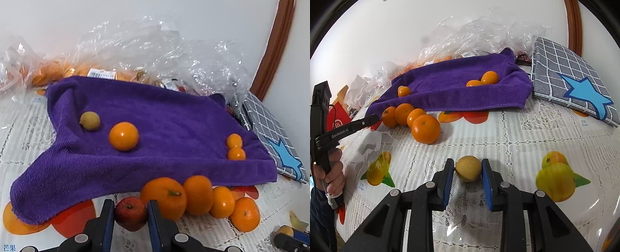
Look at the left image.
Judging from the image, how far is the small red apple at <131, 213> from the yellow-brown round fruit at <90, 120>? around 13.6 centimeters
Let me check the distance from the spot at pixel <130, 130> to the purple towel at <162, 122>. around 10.9 centimeters
Checking: how far is the spot at pixel <105, 39> from the spot at pixel <48, 224>? around 38.9 centimeters
Give the depth of the yellow-brown round fruit at <90, 120> relative to the camera. around 20.4 centimeters
Would you say the small red apple at <131, 213> is behind the purple towel at <162, 122>, depth-wise, from the camera's view? Yes or no? no
which one is more distant the spot at pixel <130, 130> or the spot at pixel <240, 154> the spot at pixel <240, 154>
Estimate the distance between the camera and the spot at pixel <174, 111>. around 35.7 centimeters
Does the gap between the lens and the spot at pixel <248, 148> exceed 70 centimeters? Yes or no? no
